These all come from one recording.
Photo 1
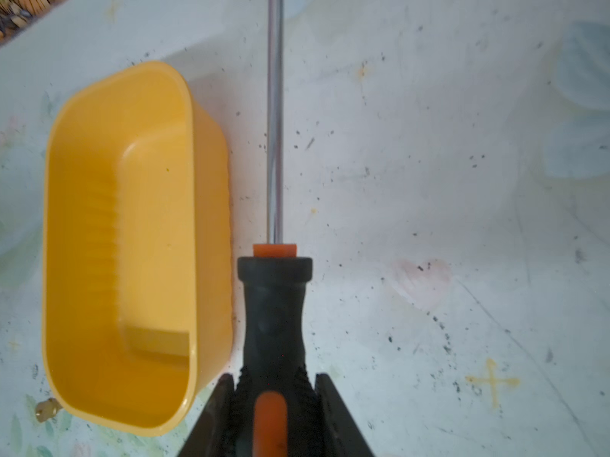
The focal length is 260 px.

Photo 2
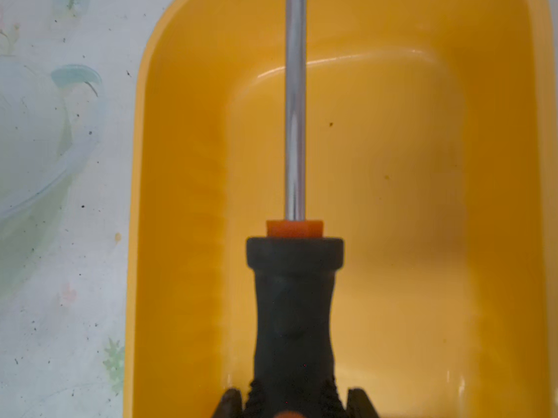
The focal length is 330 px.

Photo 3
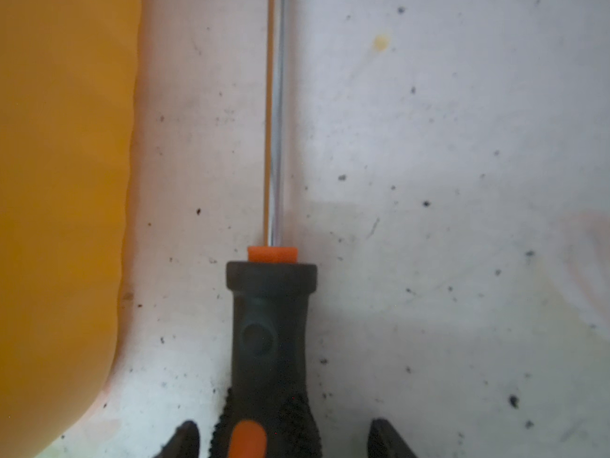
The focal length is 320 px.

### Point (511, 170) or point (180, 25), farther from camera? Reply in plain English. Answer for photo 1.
Point (180, 25), it's more distant.

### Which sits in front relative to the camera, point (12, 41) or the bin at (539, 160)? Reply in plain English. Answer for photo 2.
The bin at (539, 160) sits closer.

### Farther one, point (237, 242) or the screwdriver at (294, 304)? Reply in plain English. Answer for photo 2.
The farther one is point (237, 242).

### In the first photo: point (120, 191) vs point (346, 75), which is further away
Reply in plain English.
Farther: point (120, 191)

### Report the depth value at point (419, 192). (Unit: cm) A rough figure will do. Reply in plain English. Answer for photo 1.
Roughly 18cm.

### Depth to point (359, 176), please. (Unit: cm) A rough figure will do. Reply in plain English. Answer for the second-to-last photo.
Around 18cm.

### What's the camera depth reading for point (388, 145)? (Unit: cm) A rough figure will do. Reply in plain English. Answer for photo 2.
18cm or so.

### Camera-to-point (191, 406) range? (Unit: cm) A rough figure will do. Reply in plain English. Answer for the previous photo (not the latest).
I'd say 18cm.

